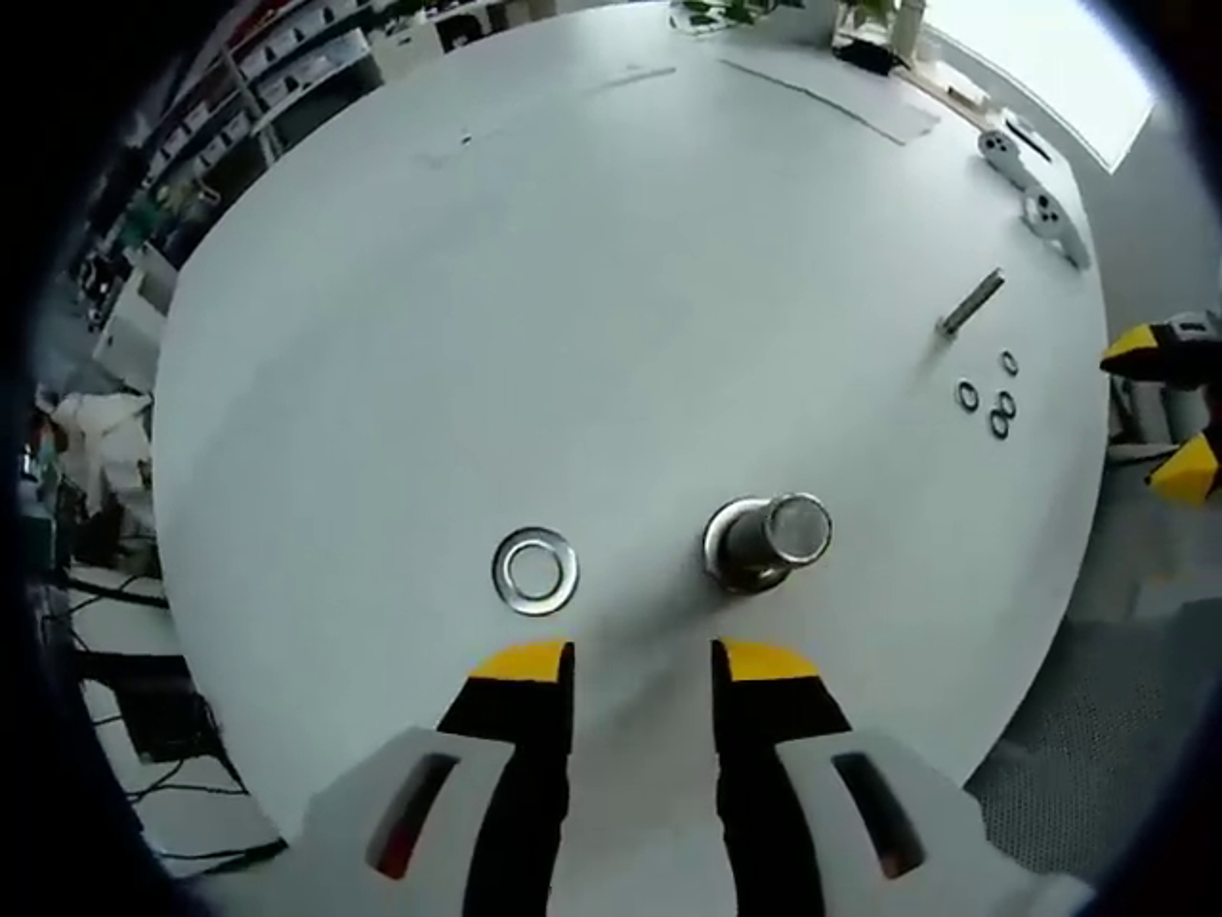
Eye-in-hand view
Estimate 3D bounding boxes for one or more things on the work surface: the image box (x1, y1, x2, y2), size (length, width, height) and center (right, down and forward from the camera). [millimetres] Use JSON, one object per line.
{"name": "metal bolt", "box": [705, 493, 832, 592], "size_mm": [34, 24, 68], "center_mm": [45, 27, 122]}

